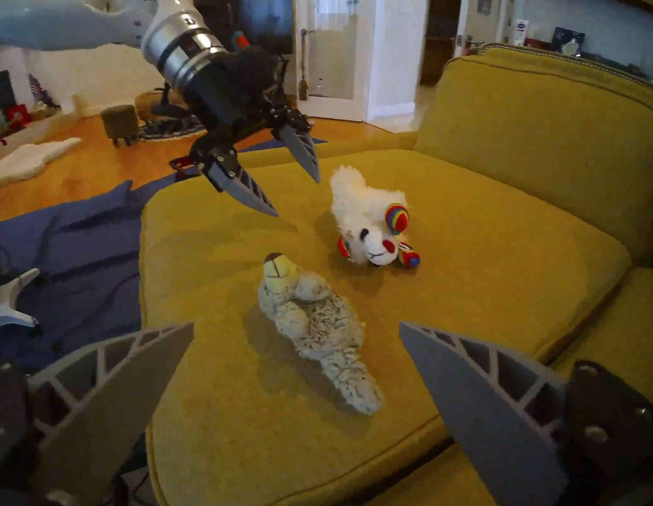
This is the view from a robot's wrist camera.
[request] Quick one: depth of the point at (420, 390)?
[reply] 25.8 cm
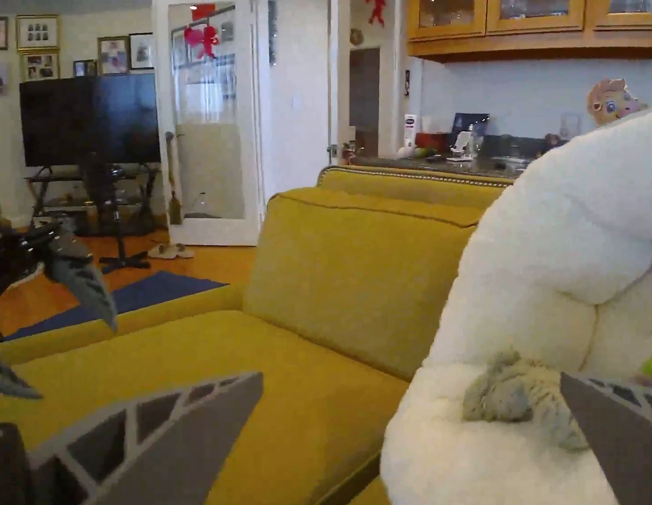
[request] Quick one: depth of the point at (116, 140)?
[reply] 420.5 cm
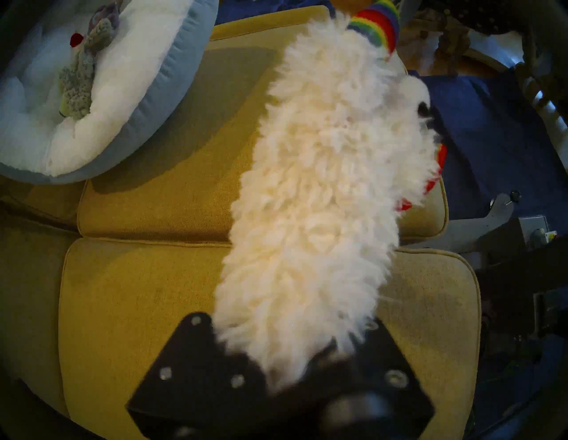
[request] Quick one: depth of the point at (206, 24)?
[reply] 27.2 cm
